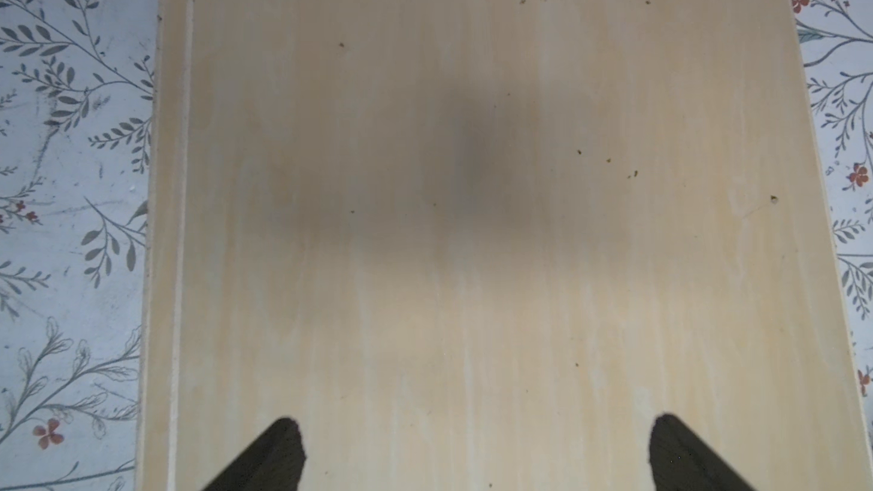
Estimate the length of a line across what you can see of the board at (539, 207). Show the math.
Physical size ≈ 29.7 cm
Edges: (150, 207), (826, 208)
Size in the image = sqrt((826 - 150)^2 + (208 - 207)^2) = 676 px
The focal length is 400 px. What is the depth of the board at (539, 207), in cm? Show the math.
Depth = focal length * physical size / size in the image = 400 * 29.7 / 676 = 17.6 cm
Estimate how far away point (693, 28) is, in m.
0.201
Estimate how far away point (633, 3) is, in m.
0.198
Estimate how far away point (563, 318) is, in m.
0.171
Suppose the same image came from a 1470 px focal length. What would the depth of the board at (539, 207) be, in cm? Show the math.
Depth = focal length * physical size / size in the image = 1470 * 29.7 / 676 = 64.6 cm
